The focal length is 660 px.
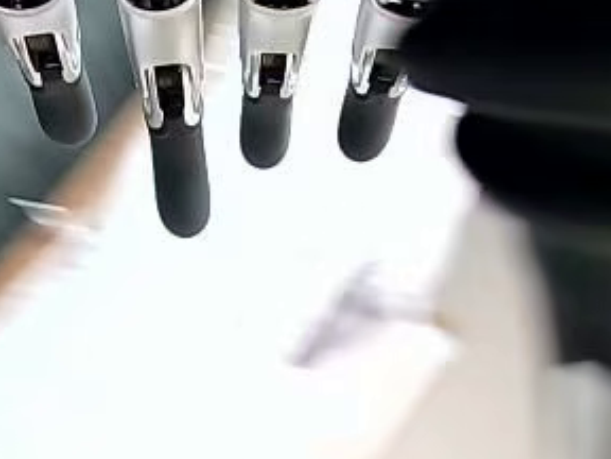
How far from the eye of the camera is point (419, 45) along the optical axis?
98 mm

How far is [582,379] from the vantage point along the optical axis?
16.2 centimetres

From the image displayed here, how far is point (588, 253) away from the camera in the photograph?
0.123m

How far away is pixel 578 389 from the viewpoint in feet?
0.543

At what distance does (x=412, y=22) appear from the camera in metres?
0.093

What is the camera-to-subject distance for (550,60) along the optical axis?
90mm

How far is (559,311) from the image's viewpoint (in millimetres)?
147

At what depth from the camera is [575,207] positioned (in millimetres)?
115
